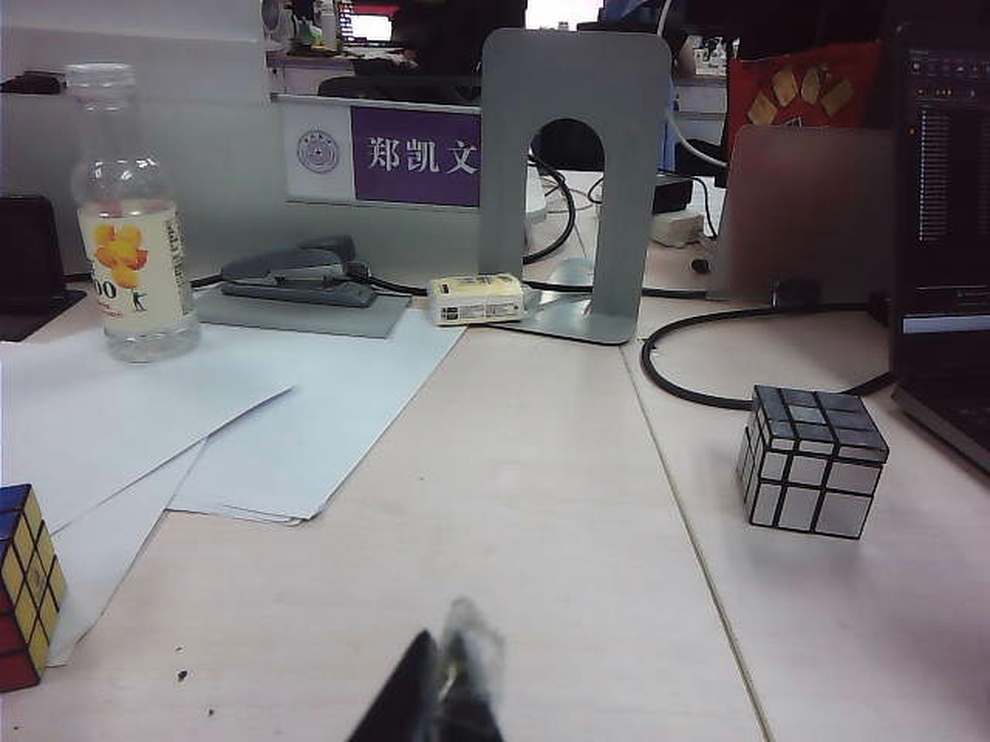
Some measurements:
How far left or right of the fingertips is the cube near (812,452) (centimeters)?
That's 16.0 cm right.
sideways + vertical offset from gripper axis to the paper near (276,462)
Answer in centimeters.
The gripper should go 13.0 cm left and 18.2 cm down.
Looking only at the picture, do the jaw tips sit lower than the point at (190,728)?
No.
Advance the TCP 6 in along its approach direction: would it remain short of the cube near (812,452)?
Yes.
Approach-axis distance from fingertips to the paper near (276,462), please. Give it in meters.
Approx. 0.259 m.
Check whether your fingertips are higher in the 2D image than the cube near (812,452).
No.
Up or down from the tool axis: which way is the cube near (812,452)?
In the gripper frame, pointing straight at the cube near (812,452) requires the gripper to move down.
